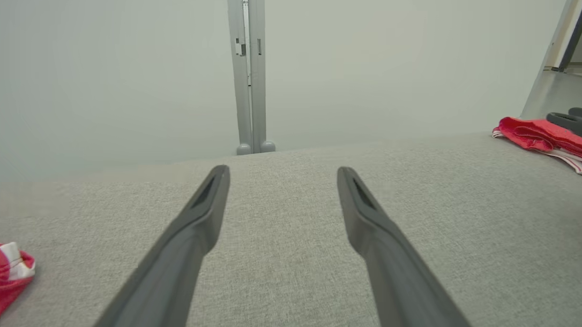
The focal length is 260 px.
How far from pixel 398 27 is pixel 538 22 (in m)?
0.490

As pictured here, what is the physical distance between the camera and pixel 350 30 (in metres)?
0.642

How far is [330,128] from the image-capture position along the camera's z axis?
0.764 m

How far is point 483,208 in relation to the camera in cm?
27.7

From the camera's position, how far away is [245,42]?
23.23 inches

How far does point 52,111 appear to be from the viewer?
1.760 ft

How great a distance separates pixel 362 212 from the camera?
8.5 cm

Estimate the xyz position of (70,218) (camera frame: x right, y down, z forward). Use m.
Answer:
(-0.227, 0.057, 0.250)

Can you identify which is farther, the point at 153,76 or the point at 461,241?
the point at 153,76

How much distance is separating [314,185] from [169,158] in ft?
1.651

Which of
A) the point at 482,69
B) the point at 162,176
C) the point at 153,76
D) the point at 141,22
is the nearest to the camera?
the point at 162,176

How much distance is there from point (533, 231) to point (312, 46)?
1.806 ft

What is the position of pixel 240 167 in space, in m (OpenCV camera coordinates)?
(-0.068, 0.005, 0.352)

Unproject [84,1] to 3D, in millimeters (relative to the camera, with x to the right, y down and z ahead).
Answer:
(-403, -318, 465)

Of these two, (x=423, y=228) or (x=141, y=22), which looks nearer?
(x=423, y=228)

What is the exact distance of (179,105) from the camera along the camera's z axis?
24.15 inches

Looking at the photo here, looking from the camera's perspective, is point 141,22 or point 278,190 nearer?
point 278,190

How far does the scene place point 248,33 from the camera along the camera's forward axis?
22.97 inches

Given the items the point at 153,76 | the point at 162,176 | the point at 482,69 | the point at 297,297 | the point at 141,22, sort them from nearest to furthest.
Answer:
1. the point at 297,297
2. the point at 162,176
3. the point at 141,22
4. the point at 153,76
5. the point at 482,69

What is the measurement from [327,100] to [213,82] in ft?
1.005

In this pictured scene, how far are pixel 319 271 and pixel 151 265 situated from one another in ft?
0.535

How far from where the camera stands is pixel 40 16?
453 millimetres

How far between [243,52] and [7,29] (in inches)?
18.60
